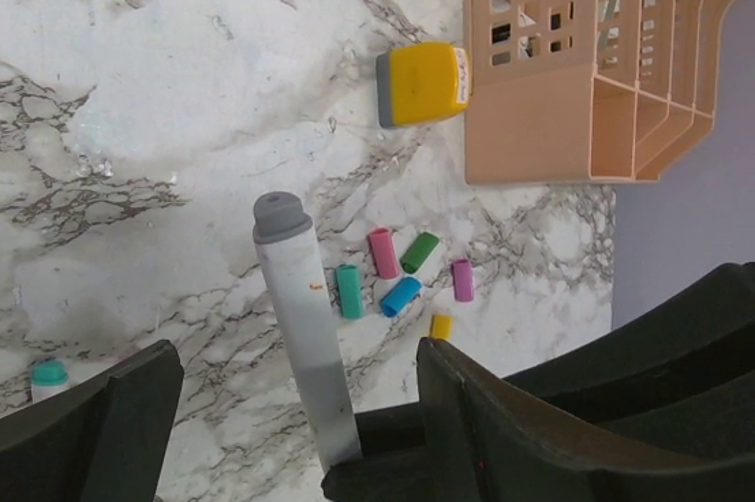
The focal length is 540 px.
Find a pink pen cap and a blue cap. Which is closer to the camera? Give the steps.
Pink pen cap: pixel (380, 239), depth ≈ 32.2 cm
Blue cap: pixel (49, 373), depth ≈ 19.7 cm
Depths: 19.7 < 32.2
Closer: blue cap
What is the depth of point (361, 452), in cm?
15.4
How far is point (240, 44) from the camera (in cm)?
25.3
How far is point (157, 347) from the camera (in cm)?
13.6
